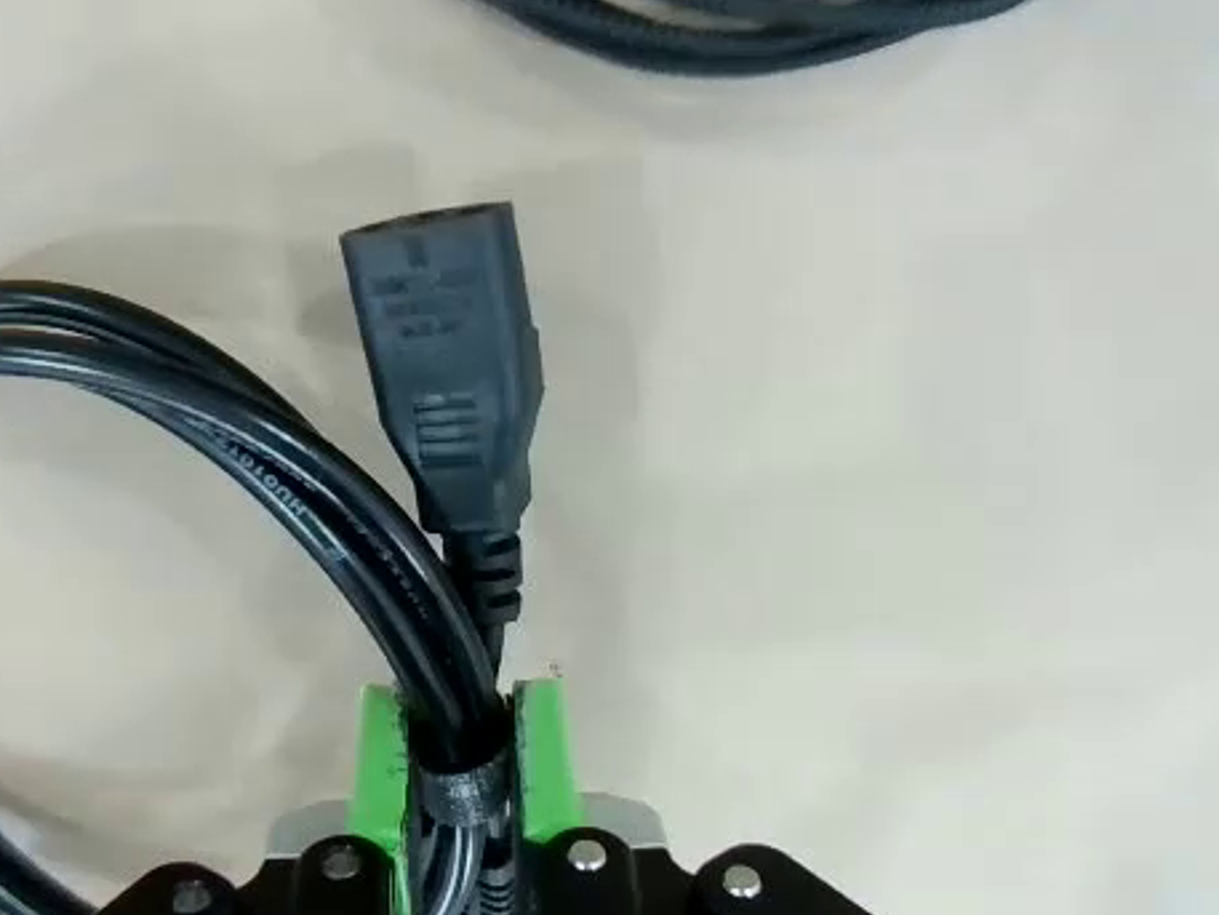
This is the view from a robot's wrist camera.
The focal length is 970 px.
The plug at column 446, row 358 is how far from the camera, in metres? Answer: 0.121 metres
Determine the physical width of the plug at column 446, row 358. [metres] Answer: 0.018 metres
